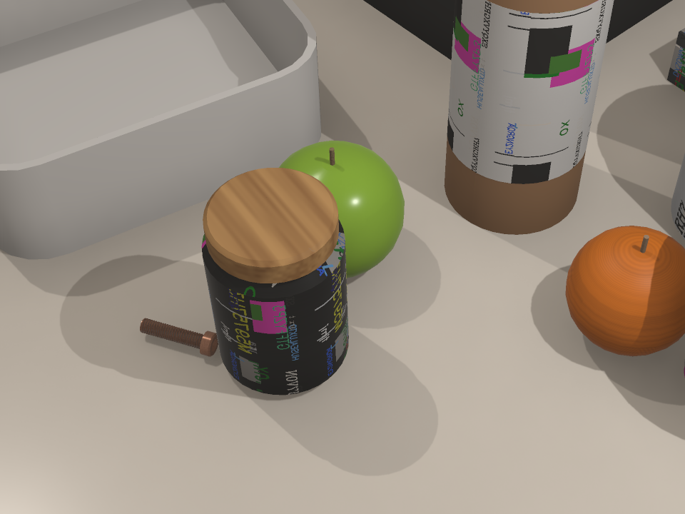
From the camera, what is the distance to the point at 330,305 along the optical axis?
529 mm

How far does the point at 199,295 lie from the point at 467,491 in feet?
0.587

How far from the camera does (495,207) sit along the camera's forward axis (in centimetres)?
62.1

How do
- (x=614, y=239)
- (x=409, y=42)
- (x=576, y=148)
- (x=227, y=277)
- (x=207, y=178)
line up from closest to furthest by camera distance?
1. (x=227, y=277)
2. (x=614, y=239)
3. (x=576, y=148)
4. (x=207, y=178)
5. (x=409, y=42)

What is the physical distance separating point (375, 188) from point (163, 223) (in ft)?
0.452

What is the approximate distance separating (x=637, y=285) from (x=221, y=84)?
30.4 centimetres

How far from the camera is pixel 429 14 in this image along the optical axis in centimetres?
72.5

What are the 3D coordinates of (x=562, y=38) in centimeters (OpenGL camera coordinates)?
(10.2, 10.1, -53.2)

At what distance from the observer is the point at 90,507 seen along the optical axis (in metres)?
0.531

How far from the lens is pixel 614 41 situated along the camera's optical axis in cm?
74.0

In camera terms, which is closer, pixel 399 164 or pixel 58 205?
pixel 58 205

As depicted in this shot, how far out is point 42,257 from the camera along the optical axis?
0.630m

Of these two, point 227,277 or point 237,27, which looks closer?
point 227,277

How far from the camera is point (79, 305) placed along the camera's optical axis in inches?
23.99

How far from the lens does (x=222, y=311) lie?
1.737 ft

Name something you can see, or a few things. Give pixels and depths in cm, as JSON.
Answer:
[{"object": "jar", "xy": [277, 280], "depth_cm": 50.0}]

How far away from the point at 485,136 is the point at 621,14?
20.0 centimetres

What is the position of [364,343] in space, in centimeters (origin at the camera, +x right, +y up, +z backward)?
(1.1, -4.4, -58.9)
